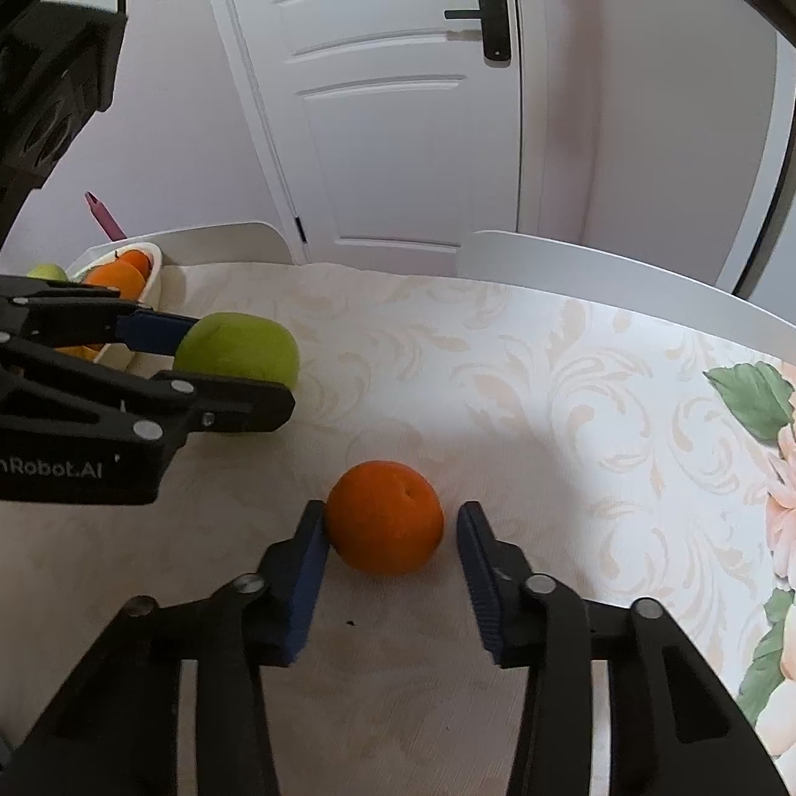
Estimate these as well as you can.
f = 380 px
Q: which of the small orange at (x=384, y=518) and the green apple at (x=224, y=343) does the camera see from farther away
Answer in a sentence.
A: The more distant is the green apple.
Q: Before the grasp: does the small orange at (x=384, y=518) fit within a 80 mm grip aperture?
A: Yep
